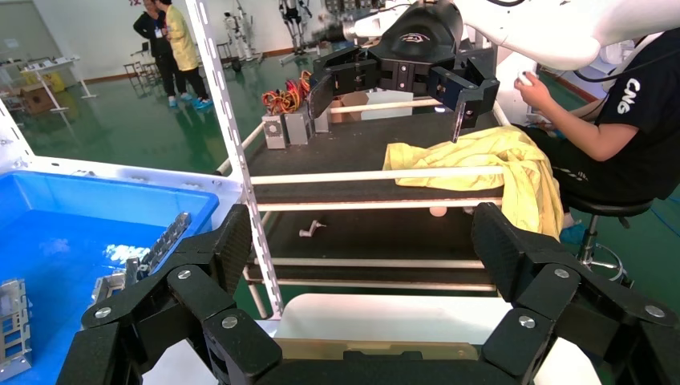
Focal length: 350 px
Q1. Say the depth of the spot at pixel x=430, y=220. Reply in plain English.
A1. In camera coordinates, the spot at pixel x=430, y=220 has a depth of 61.6in.

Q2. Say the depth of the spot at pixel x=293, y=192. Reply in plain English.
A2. In camera coordinates, the spot at pixel x=293, y=192 has a depth of 48.6in.

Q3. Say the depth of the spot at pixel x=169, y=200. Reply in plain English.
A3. In camera coordinates, the spot at pixel x=169, y=200 has a depth of 21.8in.

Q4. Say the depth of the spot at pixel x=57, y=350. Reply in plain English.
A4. In camera coordinates, the spot at pixel x=57, y=350 has a depth of 15.2in.

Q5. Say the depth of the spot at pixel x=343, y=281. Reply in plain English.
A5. In camera coordinates, the spot at pixel x=343, y=281 has a depth of 53.8in.

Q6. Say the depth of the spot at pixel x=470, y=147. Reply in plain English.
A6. In camera coordinates, the spot at pixel x=470, y=147 has a depth of 44.1in.

